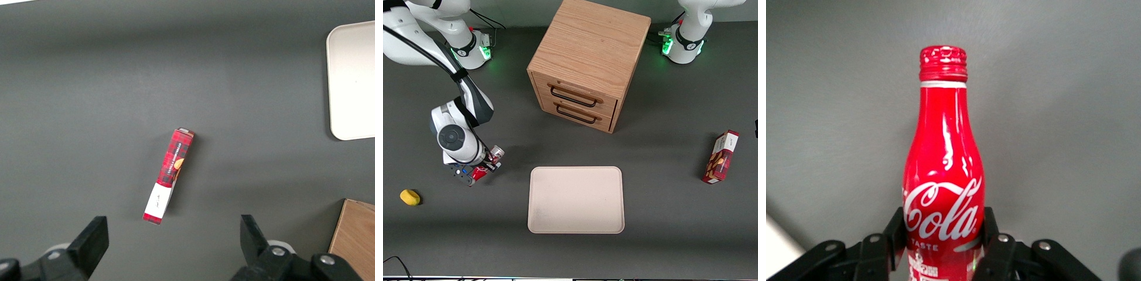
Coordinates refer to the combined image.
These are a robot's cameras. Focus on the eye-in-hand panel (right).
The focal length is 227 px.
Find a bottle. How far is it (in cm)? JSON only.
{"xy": [943, 170], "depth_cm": 11.5}
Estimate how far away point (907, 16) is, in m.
0.226
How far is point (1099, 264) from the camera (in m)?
0.287
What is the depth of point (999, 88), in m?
0.245
